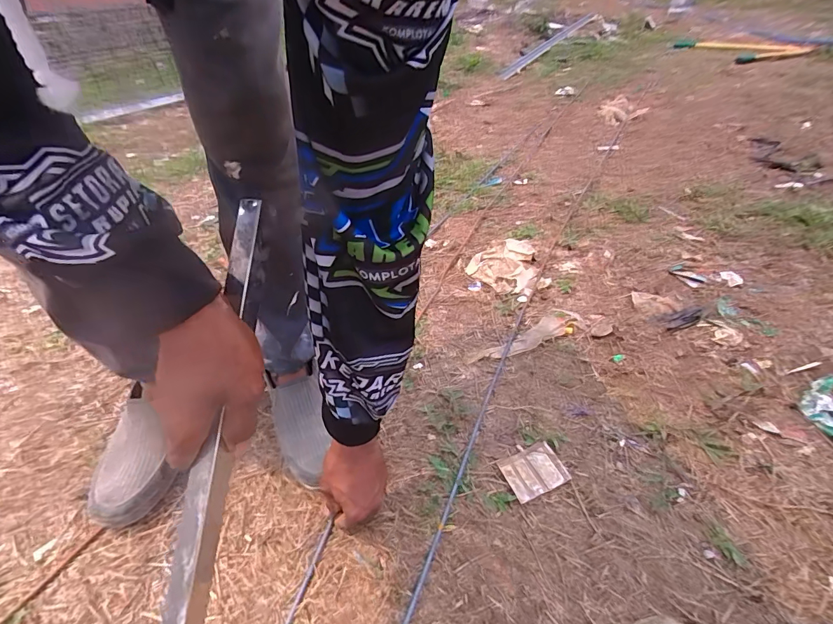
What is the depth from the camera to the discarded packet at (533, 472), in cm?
55.8
